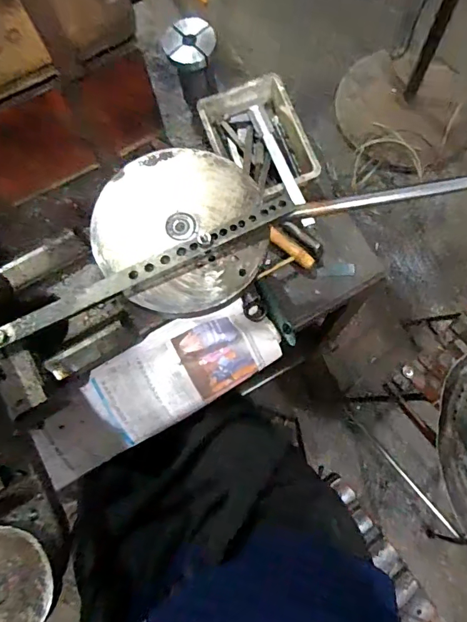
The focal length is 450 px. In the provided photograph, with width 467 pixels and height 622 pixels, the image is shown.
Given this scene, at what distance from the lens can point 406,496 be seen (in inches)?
46.08

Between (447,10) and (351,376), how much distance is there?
42.24 inches

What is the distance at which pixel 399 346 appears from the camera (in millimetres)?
1312

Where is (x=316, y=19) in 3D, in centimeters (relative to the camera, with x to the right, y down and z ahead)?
(32.8, -113.8, 177.2)

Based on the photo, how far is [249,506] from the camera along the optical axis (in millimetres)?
508

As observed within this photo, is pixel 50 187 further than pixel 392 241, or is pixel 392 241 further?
pixel 392 241

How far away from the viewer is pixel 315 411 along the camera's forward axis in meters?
1.257

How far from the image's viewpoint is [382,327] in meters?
1.362

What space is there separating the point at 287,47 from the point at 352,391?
1371 millimetres

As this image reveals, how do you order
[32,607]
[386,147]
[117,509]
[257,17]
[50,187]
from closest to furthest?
[32,607] < [117,509] < [50,187] < [386,147] < [257,17]

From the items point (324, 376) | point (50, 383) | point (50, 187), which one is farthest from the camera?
point (324, 376)

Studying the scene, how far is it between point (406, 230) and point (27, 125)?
1120 mm

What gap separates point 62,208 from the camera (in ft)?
2.284

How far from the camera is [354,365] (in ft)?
4.233

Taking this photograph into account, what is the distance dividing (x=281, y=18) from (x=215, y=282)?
5.578 feet

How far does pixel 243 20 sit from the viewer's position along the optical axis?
1733 mm

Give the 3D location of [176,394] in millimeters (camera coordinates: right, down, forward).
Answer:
(-71, 107, 569)

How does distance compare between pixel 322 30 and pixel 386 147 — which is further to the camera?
pixel 322 30

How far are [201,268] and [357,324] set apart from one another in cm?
99.3

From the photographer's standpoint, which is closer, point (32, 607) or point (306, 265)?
point (32, 607)

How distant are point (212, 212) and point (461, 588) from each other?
118.5 cm

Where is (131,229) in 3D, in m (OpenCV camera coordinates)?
(-0.110, -0.088, 0.496)

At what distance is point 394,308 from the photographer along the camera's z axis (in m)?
1.356
